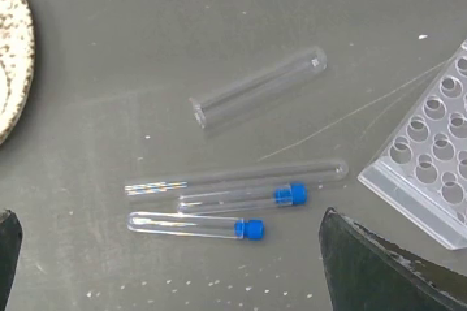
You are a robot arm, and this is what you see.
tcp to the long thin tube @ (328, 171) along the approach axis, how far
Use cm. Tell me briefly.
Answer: About 13.4 cm, forward only.
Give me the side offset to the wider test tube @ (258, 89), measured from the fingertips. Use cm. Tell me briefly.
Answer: Looks like 5.8 cm right.
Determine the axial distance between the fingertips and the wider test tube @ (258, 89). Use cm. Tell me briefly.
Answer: 18.9 cm more.
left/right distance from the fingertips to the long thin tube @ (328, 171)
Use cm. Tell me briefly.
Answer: About 10.3 cm right, I think.
